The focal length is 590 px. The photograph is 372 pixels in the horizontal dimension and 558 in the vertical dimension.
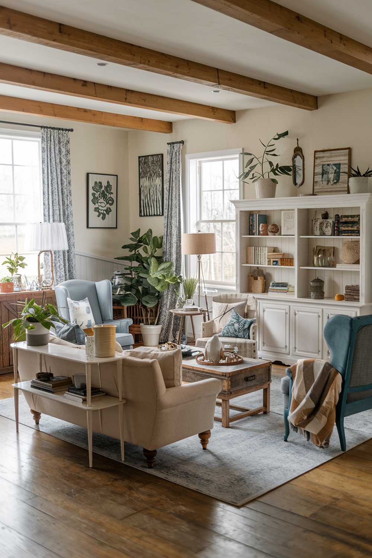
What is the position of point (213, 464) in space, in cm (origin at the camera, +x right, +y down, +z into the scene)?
(19, 130, 412)

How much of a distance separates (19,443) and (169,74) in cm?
335

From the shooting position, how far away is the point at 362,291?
6438mm

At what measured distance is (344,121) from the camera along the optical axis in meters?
6.76

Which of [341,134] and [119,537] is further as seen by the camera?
[341,134]

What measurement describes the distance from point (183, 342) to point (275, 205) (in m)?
2.46

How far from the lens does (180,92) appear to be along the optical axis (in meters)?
6.58

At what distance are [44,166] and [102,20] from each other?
12.5 feet

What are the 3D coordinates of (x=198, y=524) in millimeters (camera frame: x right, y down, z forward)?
(69, 1356, 3260)

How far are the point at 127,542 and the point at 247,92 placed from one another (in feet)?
14.7

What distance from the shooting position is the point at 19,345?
4781 mm

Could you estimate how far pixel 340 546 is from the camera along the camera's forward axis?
119 inches

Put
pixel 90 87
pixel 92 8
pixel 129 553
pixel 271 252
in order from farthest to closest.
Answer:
1. pixel 271 252
2. pixel 90 87
3. pixel 92 8
4. pixel 129 553

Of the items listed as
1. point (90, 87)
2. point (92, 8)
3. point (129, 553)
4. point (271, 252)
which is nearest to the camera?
point (129, 553)

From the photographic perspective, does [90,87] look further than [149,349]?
Yes

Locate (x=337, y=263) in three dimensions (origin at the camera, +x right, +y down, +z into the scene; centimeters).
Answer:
(178, -18, 695)

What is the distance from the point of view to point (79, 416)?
448 centimetres

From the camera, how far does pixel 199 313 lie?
7.46 m

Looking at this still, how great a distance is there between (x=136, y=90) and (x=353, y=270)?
317 cm

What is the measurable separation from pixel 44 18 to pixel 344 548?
12.8 feet

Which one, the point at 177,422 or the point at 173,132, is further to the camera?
the point at 173,132

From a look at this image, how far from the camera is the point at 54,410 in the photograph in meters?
4.75

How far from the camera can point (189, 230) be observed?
28.3 feet
